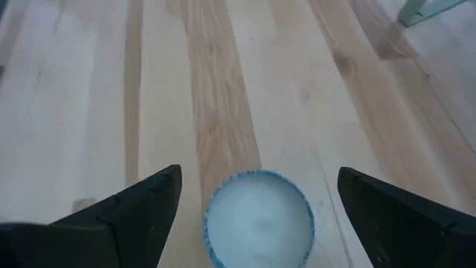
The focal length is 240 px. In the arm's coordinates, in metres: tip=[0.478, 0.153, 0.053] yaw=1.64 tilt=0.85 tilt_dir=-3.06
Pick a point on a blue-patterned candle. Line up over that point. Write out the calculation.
Blue-patterned candle: at (259, 216)
Going straight down, the gripper lands at: (257, 195)
Gap right in the image ≈ 0.001 m
Gap up in the image ≈ -0.011 m
Image right, in the arm's axes = (cos(yaw), sin(yaw)) = (cos(1.64), sin(1.64)) = (-0.069, 0.998)
Image up, in the arm's axes = (-sin(yaw), cos(yaw)) = (-0.998, -0.069)
Move = gap right × image right + gap up × image up = 0.001 × (-0.069, 0.998) + (-0.011) × (-0.998, -0.069) = (0.011, 0.002) m
New position = tip + move = (0.478, 0.153) + (0.011, 0.002) = (0.489, 0.155) m
Length of the move = √(0.011² + 0.002²) = 0.011 m
Lined up already (within 0.02 m)? 0.011 < 0.02, so yes
